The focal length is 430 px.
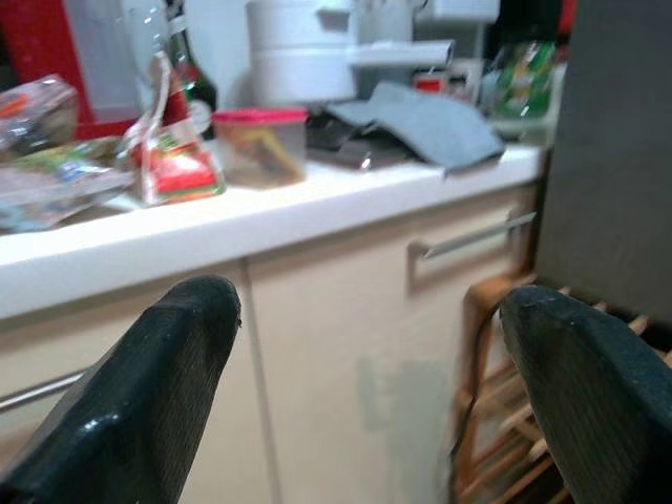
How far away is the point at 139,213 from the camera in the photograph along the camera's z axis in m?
0.342

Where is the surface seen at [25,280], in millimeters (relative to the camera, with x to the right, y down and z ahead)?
(-201, 19, 276)

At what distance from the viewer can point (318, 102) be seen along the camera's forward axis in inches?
27.49

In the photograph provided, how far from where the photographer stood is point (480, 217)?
52.0 cm

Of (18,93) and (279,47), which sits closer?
(18,93)

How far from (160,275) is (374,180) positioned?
21.3 centimetres

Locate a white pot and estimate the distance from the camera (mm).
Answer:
[300, 51], 666 mm

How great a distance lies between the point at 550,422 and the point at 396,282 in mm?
399

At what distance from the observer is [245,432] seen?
1.441 feet

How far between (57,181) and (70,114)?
0.064 meters

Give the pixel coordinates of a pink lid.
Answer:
(260, 114)

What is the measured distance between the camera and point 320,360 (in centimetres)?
46.1

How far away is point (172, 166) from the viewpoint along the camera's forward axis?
36.3 centimetres

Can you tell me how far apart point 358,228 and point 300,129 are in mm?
108

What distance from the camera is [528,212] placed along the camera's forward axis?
570 millimetres

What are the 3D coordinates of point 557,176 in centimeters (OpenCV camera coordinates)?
(25.8, -8.8, 50.6)

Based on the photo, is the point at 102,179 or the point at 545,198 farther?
the point at 545,198

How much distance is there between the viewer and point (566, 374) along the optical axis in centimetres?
7.7

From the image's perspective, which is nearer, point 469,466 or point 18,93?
point 18,93
